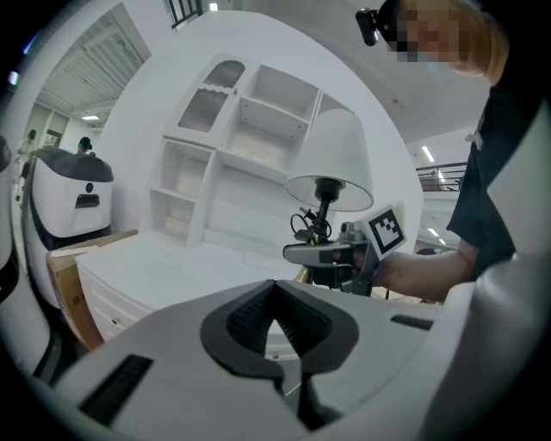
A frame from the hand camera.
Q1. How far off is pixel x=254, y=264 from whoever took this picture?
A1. 674 mm

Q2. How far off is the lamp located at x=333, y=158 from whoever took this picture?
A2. 162 mm

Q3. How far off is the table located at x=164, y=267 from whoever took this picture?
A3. 370 mm

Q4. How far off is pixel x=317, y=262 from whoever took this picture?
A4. 181 mm

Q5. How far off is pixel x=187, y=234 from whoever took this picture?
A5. 714 mm

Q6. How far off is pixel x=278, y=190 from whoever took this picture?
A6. 853 mm

